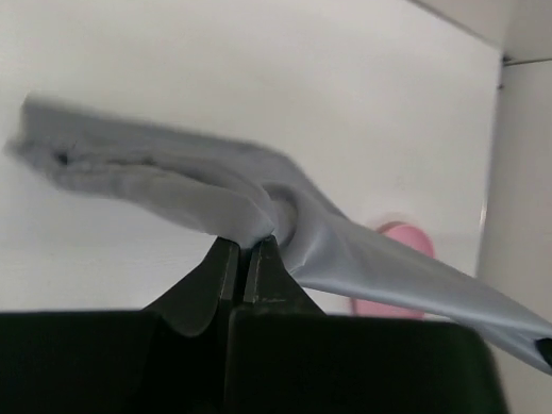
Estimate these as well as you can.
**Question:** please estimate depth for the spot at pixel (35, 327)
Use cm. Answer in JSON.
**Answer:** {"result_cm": 3.4}

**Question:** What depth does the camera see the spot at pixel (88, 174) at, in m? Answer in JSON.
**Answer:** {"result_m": 0.390}

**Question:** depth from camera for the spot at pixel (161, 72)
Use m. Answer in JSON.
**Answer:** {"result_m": 0.432}

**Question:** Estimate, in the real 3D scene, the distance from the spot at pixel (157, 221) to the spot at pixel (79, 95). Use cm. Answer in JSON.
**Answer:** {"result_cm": 14.9}

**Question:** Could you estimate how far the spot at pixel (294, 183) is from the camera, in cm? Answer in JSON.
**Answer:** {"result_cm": 55.1}

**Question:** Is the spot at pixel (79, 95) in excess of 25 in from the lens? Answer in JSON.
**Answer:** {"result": false}

